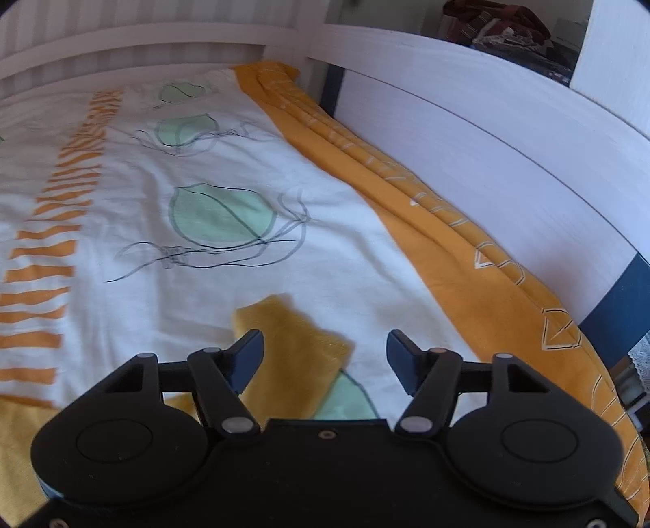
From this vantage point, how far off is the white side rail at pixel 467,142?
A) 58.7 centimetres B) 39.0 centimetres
B
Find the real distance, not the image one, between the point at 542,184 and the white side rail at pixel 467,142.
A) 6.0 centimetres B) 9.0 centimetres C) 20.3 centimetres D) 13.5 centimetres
D
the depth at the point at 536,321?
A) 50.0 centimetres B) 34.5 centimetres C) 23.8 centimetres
C
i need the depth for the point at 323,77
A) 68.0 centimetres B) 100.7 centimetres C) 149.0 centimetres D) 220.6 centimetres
A
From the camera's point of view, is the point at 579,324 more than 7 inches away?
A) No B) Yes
B
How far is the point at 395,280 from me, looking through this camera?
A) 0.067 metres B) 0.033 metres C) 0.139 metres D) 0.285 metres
D
